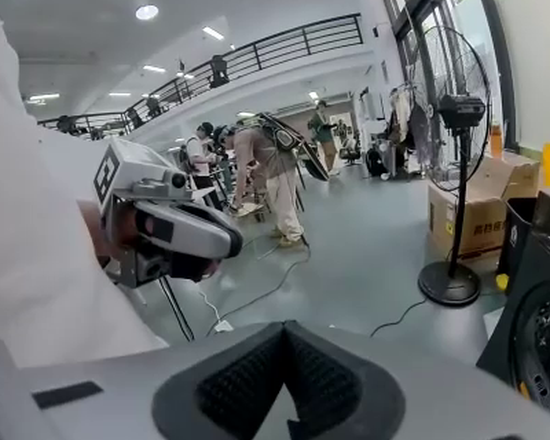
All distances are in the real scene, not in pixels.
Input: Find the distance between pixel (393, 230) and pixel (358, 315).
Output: 106.2 centimeters
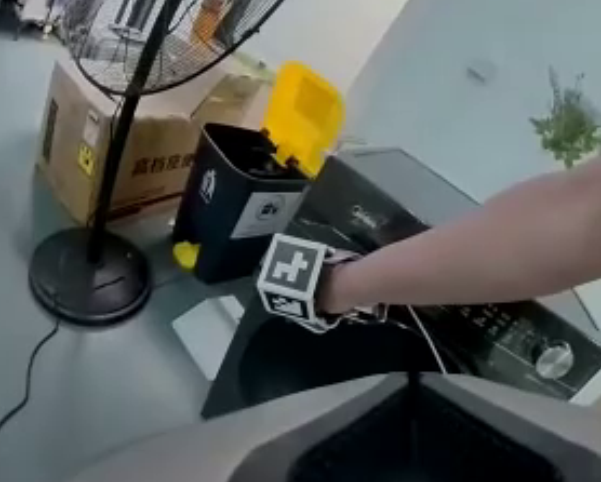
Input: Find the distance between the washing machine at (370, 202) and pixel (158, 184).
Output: 114.4 centimeters
